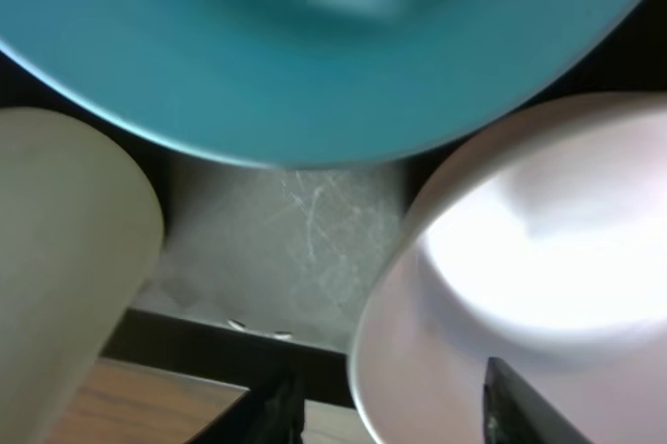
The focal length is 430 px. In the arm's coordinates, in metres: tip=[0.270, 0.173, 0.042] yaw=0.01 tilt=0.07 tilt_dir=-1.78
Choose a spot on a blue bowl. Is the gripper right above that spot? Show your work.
Blue bowl: pixel (273, 84)
Going straight down, the gripper lands at: (388, 350)
Gap right in the picture ≈ -0.024 m
Gap up in the picture ≈ 0.061 m
Picture right, in the arm's axes = (cos(yaw), sin(yaw)) = (cos(0.01), sin(0.01)) = (1.000, 0.010)
Picture up, in the arm's axes = (-sin(yaw), cos(yaw)) = (-0.010, 1.000)
Move = gap right * picture right + gap up * picture up = -0.024 * (1.000, 0.010) + 0.061 * (-0.010, 1.000) = (-0.025, 0.061) m
Target = tip + move = (0.270, 0.173) + (-0.025, 0.061) = (0.245, 0.234) m
Distance to move = sqrt((-0.025)^2 + 0.061^2) = 0.066 m
Lined up (within 0.02 m)? 0.066 >= 0.02, so no
